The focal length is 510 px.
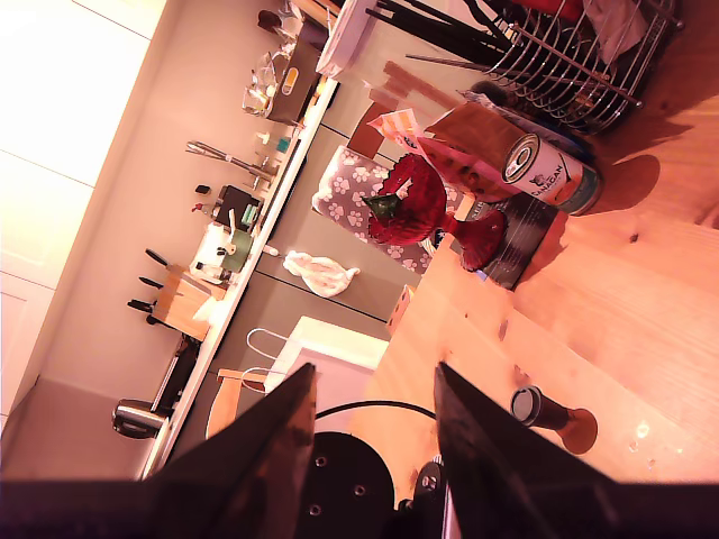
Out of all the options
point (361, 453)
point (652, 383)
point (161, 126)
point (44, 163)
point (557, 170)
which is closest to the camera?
point (361, 453)

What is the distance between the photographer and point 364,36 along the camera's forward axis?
0.549 metres

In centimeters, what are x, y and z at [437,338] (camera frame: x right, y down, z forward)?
(10.0, 9.8, 71.5)

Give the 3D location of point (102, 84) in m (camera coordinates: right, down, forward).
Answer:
(-0.991, -0.695, 1.935)

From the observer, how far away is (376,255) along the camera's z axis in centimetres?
200.4

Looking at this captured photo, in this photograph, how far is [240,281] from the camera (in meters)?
1.927

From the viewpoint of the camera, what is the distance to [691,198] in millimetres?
422

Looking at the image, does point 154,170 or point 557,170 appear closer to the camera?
point 557,170

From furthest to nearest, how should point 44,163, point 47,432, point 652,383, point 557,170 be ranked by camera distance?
point 47,432 → point 44,163 → point 557,170 → point 652,383

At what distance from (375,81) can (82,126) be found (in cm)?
177.0

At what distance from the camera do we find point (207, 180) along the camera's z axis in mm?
2254

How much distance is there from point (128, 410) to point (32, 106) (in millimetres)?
1306

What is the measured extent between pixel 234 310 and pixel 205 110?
2.919ft

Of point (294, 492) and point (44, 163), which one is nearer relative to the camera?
point (294, 492)

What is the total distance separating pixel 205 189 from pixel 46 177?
23.15 inches

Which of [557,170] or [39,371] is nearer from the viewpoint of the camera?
[557,170]

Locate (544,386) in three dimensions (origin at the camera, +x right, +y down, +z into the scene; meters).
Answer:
(0.170, 0.113, 0.490)

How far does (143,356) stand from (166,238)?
22.34 inches

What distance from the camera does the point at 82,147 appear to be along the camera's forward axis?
1968 millimetres

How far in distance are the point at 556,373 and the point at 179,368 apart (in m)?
2.082

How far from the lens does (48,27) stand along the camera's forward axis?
185.6 cm

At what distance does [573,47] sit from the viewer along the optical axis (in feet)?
1.645

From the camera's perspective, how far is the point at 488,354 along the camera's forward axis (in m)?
0.592
